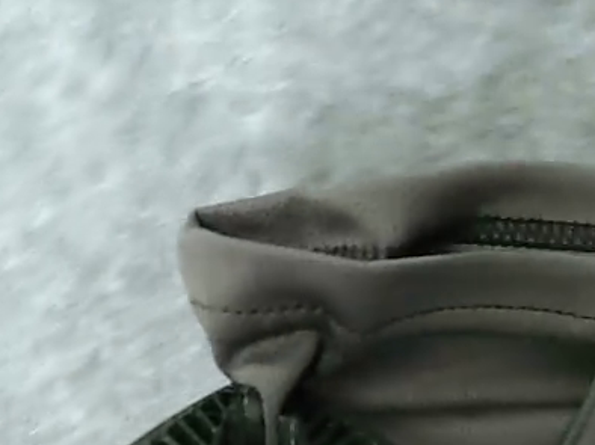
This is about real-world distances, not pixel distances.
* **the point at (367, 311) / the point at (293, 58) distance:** 5.9 centimetres
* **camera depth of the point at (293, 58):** 15.5 centimetres
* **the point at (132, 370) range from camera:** 16.4 centimetres
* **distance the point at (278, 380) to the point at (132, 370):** 5.0 centimetres
